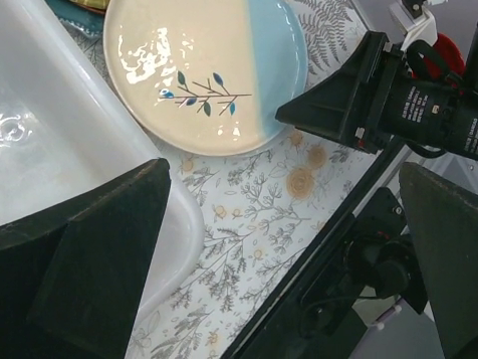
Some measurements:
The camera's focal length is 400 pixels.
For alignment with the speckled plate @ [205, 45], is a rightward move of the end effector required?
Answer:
nope
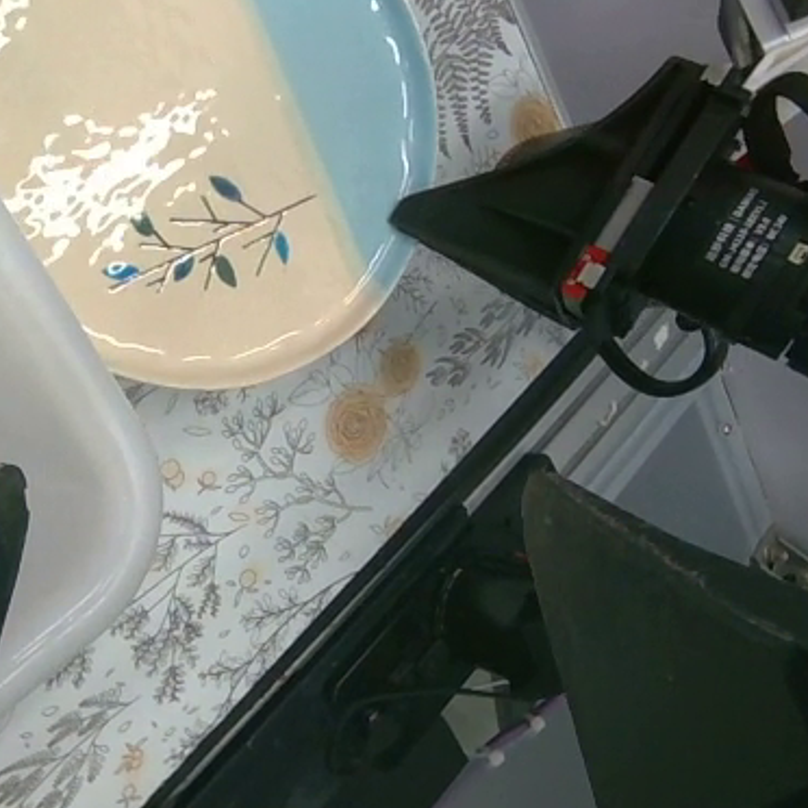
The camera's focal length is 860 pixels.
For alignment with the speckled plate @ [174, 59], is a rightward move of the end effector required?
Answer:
nope
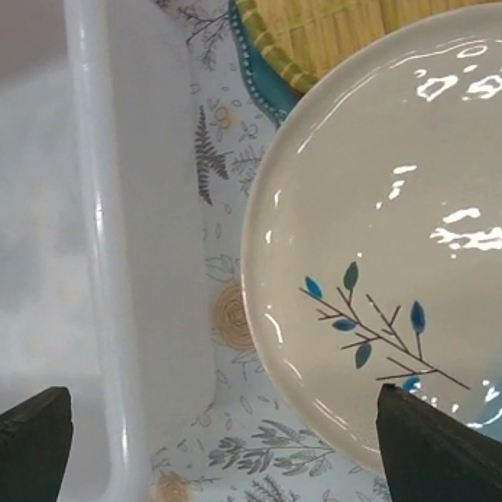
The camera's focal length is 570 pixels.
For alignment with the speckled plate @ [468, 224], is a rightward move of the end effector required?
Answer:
yep
